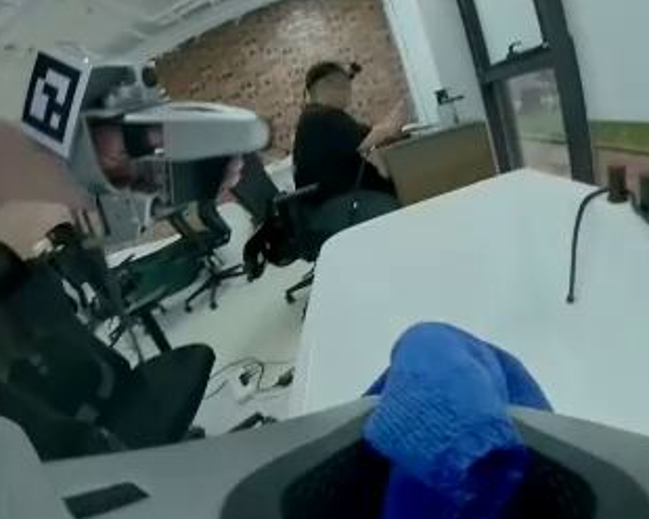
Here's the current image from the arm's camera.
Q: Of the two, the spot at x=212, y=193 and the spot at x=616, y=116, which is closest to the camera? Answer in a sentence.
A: Comparing how far the spot at x=212, y=193 and the spot at x=616, y=116 are from the camera, the nearer is the spot at x=212, y=193.
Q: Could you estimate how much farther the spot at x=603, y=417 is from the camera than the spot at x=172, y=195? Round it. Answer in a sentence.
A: In this image, the spot at x=603, y=417 is behind the spot at x=172, y=195 by roughly 16 cm.
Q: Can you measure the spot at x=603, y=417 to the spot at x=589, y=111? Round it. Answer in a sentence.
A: Taking depth into account, the spot at x=603, y=417 and the spot at x=589, y=111 are 116 cm apart.
